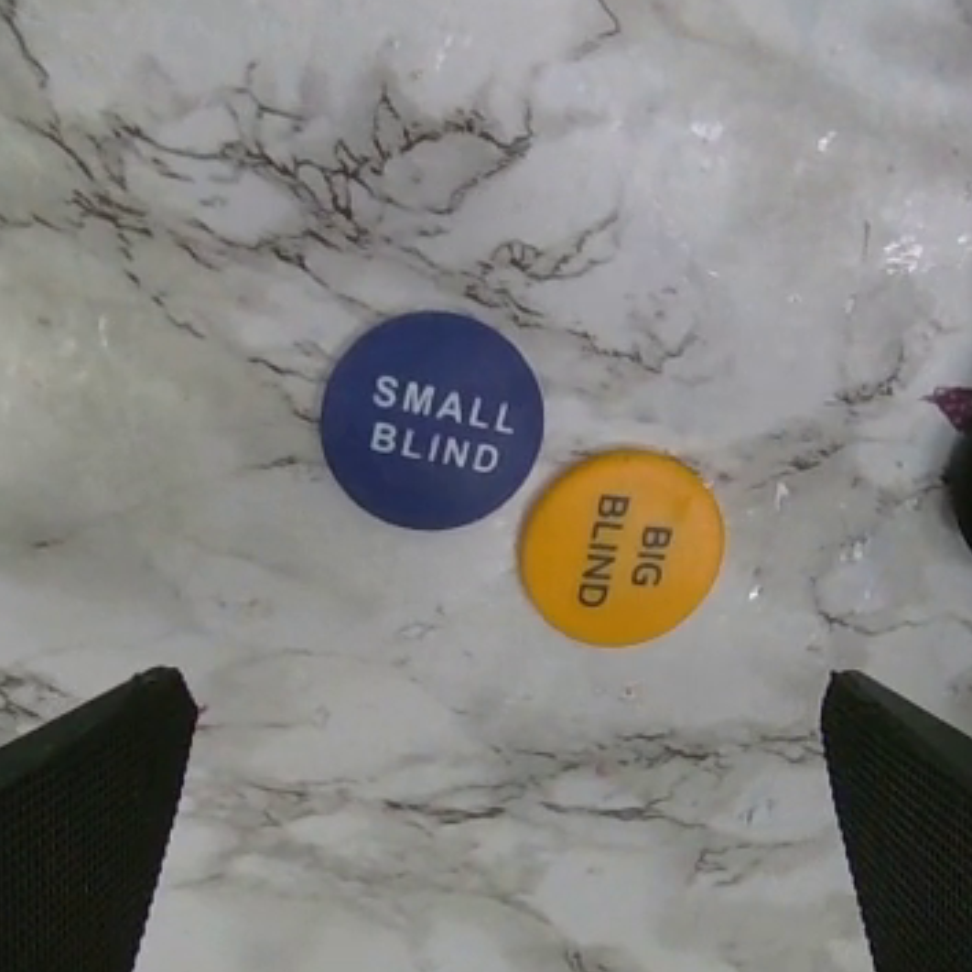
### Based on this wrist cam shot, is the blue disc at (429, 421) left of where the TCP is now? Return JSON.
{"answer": true}

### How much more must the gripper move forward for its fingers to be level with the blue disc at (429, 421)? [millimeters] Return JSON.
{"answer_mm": 88}

